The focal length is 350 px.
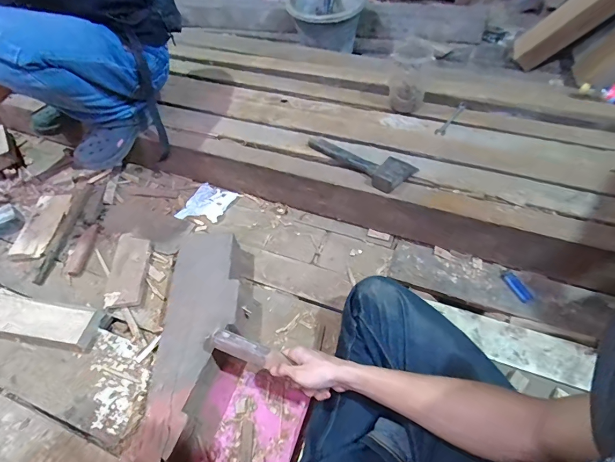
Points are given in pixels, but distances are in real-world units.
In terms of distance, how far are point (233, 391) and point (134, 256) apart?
1.387 feet

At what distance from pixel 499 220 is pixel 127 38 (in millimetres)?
951

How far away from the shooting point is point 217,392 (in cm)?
69.0

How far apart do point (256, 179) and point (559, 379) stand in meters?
0.798

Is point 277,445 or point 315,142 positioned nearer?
point 277,445

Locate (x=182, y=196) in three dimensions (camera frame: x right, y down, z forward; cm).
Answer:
(-37.3, -10.2, 103.6)

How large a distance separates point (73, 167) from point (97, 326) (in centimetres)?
63.8

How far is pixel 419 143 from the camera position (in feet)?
2.987

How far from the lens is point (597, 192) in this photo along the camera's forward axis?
29.57 inches

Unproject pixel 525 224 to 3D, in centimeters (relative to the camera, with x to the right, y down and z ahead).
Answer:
(45.0, -1.4, 71.4)

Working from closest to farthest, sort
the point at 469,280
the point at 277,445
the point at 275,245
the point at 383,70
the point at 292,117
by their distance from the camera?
1. the point at 277,445
2. the point at 469,280
3. the point at 275,245
4. the point at 292,117
5. the point at 383,70

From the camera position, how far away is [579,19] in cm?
109.3

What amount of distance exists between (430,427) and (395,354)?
4.45 inches

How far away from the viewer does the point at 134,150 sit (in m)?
1.104

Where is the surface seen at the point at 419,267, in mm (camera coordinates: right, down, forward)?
(269, 88, 831)

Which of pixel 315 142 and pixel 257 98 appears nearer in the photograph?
pixel 315 142

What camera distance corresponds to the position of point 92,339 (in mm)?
787

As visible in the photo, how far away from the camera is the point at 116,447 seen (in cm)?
65.8

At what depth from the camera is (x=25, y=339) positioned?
78.6 cm

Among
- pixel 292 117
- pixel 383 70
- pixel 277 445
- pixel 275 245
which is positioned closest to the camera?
pixel 277 445

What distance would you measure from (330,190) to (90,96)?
612mm

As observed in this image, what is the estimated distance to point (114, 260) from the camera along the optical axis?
34.83 inches

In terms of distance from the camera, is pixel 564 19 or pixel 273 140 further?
pixel 564 19
